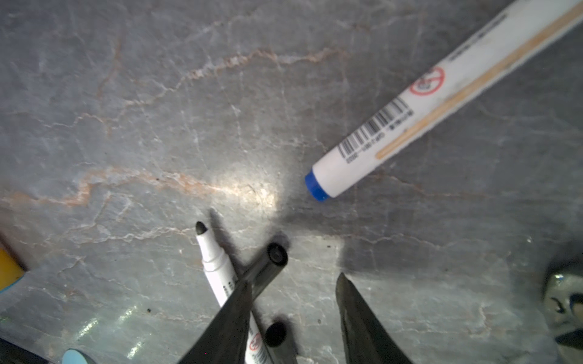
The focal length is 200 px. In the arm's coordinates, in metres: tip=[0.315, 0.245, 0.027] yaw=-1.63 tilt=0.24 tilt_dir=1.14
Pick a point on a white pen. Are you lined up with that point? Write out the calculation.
White pen: at (219, 271)
Where the gripper would land: (298, 266)
Gap right in the image ~ -0.041 m
Gap up in the image ~ -0.002 m
Image right, in the arm's axes = (cos(yaw), sin(yaw)) = (cos(-1.63), sin(-1.63)) = (-0.059, -0.998)
Image up, in the arm's axes = (-sin(yaw), cos(yaw)) = (0.998, -0.059)
Move = gap right * image right + gap up * image up = -0.041 * (-0.059, -0.998) + (-0.002) * (0.998, -0.059) = (0.000, 0.041) m
Target = tip + move = (0.315, 0.245) + (0.000, 0.041) = (0.315, 0.286) m
Distance to move = sqrt(0.000**2 + 0.041**2) = 0.041 m
Lined up (within 0.02 m)? 0.041 >= 0.02, so no
